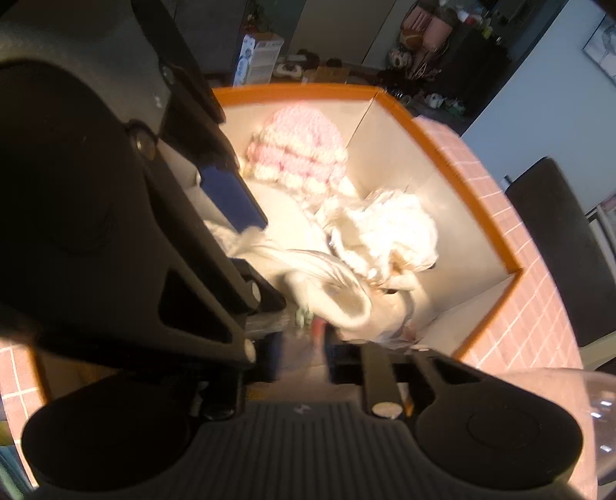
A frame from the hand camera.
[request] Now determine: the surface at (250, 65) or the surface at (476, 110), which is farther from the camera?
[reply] The surface at (476, 110)
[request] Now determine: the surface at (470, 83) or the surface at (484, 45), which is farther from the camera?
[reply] The surface at (470, 83)
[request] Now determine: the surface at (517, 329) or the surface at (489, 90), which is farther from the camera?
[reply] The surface at (489, 90)
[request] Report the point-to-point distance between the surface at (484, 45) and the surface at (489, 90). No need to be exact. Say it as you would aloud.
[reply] Sixty-seven centimetres
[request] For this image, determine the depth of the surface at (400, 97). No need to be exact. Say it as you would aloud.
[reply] Two hundred four centimetres
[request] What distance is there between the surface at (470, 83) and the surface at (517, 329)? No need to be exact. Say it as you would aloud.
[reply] Three hundred five centimetres
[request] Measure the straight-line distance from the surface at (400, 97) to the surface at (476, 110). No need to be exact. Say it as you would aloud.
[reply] One hundred thirty centimetres
